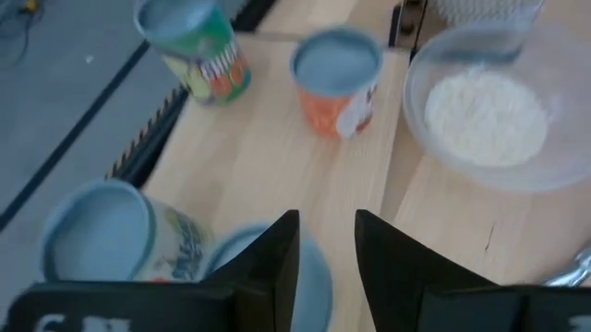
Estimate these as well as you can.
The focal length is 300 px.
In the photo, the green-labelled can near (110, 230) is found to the left of the gripper.
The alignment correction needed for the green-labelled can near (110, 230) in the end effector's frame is 11.4 cm to the left and 3.3 cm down.
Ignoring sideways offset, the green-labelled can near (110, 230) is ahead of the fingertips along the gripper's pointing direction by 4.6 cm.
